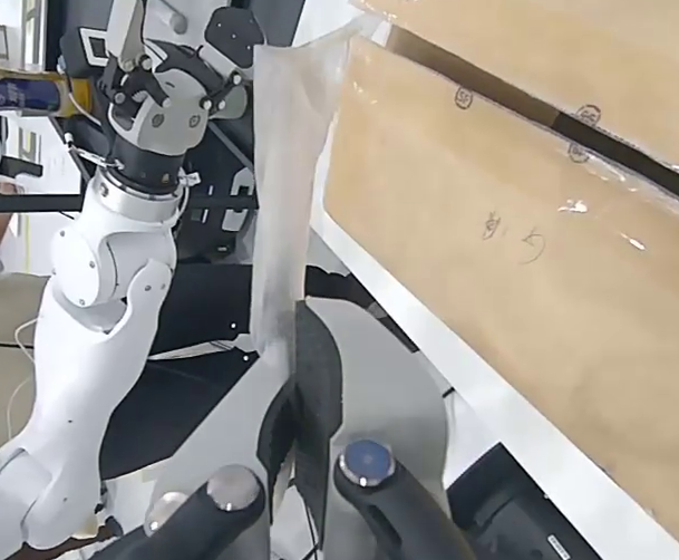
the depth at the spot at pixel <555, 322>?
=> roughly 25.6 centimeters
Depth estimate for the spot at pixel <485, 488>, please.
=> roughly 77.6 centimeters
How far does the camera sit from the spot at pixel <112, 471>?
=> roughly 69.3 centimeters
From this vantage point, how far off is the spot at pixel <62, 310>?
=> roughly 51.1 centimeters
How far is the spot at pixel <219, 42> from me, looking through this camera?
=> roughly 45.4 centimeters
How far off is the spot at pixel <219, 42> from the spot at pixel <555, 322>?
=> roughly 35.7 centimeters
